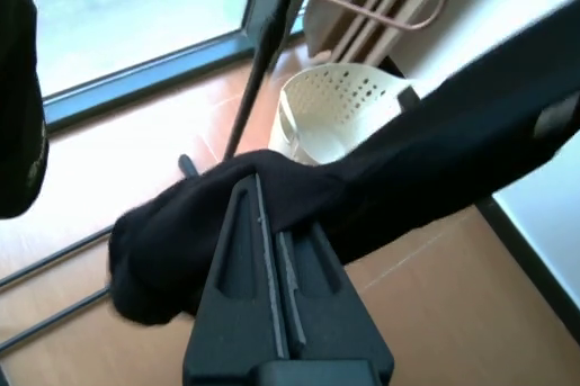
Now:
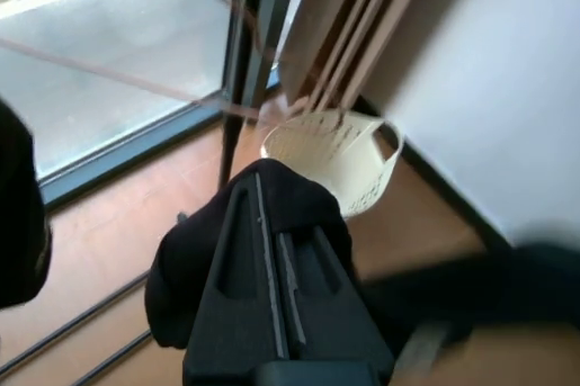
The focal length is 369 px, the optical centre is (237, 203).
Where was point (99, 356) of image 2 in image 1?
[86, 289]
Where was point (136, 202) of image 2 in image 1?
[139, 136]
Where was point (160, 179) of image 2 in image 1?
[167, 116]
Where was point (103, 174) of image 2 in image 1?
[106, 103]
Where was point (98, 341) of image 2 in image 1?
[86, 274]
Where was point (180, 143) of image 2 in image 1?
[192, 81]
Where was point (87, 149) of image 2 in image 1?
[92, 71]
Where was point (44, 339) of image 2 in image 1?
[30, 265]
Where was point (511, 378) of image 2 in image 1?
[495, 361]
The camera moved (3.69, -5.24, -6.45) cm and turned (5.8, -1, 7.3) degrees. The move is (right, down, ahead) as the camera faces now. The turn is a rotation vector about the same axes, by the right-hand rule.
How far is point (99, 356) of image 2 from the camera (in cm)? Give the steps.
Match in image 1: (86, 289)
Lens distortion: small
Corrected for the turn = (86, 289) rotated by (-5.8, 1, -7.3) degrees = (104, 347)
Disparity in y = 347 - 356 = -9 px, too small to triangulate
Depth ≈ 109.7 cm
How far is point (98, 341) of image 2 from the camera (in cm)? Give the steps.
Match in image 1: (86, 274)
Lens distortion: small
Corrected for the turn = (86, 274) rotated by (-5.8, 1, -7.3) degrees = (102, 332)
Disparity in y = 332 - 341 = -9 px, too small to triangulate
Depth ≈ 111.6 cm
